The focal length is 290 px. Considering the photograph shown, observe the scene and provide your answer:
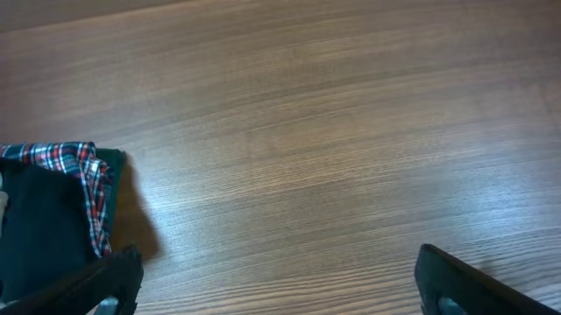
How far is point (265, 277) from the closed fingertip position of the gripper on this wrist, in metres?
0.321

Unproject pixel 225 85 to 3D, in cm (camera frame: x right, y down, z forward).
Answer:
(-9.2, -12.2, 47.4)

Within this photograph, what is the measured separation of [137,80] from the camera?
1.578 feet

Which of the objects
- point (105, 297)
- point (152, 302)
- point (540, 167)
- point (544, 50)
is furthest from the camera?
point (544, 50)

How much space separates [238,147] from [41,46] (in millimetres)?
414

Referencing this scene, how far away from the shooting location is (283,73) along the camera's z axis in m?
0.478

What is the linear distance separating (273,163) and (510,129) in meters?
0.376

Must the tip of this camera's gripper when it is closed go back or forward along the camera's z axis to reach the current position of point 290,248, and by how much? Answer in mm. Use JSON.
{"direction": "forward", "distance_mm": 303}

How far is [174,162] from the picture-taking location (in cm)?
43.8

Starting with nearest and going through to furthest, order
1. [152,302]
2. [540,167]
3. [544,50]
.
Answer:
[152,302] < [540,167] < [544,50]

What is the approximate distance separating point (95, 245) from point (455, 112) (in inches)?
21.66

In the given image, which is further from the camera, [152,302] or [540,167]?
[540,167]

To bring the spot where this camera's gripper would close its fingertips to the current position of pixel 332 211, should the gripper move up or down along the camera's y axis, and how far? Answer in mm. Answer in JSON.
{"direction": "down", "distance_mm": 43}

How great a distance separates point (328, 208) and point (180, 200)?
0.218 meters

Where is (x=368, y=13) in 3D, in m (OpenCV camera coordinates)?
(0.158, -0.261, 0.509)

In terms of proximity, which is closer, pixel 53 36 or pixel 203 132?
pixel 203 132

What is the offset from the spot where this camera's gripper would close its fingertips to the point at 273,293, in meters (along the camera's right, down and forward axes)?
(-0.010, 0.149, 0.287)

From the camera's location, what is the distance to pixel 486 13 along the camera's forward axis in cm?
50.3

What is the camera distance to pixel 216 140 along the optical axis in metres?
0.447

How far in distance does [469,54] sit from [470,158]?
0.188m

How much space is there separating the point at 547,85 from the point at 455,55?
5.92 inches

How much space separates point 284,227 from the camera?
1.335 feet

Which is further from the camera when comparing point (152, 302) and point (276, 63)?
point (276, 63)

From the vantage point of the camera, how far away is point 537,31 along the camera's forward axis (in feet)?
1.606

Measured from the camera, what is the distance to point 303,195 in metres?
0.419

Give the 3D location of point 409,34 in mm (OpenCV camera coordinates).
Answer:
(225, -217, 494)

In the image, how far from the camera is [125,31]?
1.677 feet
